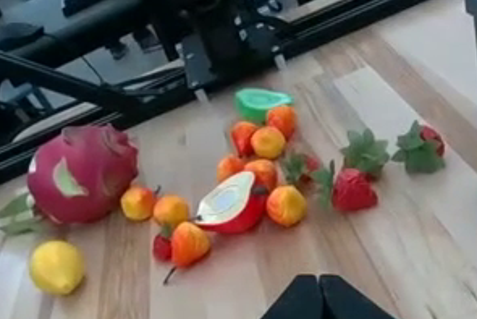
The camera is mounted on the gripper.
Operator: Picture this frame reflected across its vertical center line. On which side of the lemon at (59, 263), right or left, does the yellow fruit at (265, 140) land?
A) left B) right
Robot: A
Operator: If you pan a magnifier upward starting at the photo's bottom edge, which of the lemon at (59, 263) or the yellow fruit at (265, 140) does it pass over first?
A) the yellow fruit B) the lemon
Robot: B
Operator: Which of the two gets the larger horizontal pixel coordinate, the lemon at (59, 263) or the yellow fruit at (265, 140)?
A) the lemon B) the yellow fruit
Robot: B
